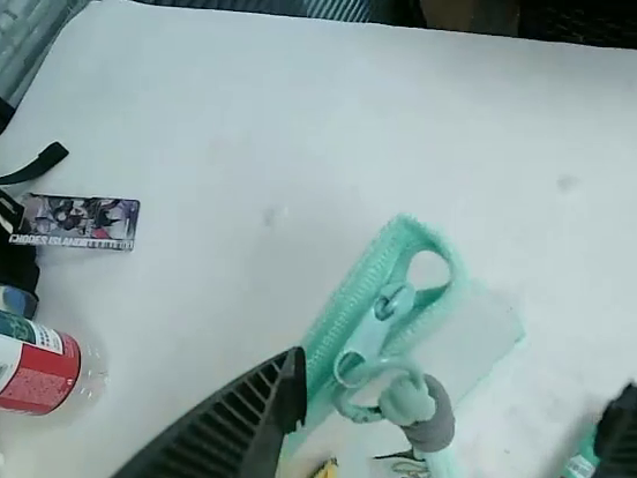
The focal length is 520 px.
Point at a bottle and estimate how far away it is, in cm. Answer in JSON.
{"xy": [14, 359], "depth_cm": 33.0}
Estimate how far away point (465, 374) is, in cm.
33.5
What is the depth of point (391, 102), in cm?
43.2
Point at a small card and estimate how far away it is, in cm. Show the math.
Location: (77, 221)
Edges: (21, 218), (136, 225)
Apparent span = sqrt((136 - 21)^2 + (225 - 218)^2) = 115 px
Actual span ≈ 9.5 cm
Depth = focal length * actual span / apparent span = 520 * 9.5 / 115 = 43.0 cm
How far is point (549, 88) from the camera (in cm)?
39.4
